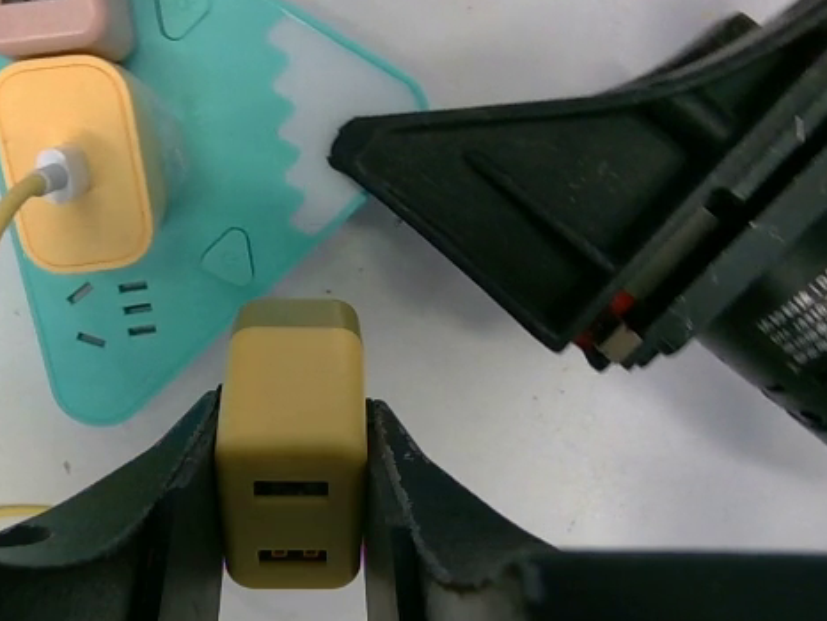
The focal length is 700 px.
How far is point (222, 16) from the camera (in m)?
0.174
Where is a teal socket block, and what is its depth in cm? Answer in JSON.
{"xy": [244, 130], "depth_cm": 18.2}
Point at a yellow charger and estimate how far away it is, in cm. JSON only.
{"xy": [75, 155], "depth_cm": 13.8}
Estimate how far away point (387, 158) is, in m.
0.182
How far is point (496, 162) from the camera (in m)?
0.176
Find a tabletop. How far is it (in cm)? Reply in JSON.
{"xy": [563, 6], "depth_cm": 25.0}
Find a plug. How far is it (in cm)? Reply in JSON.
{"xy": [291, 440], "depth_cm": 11.6}
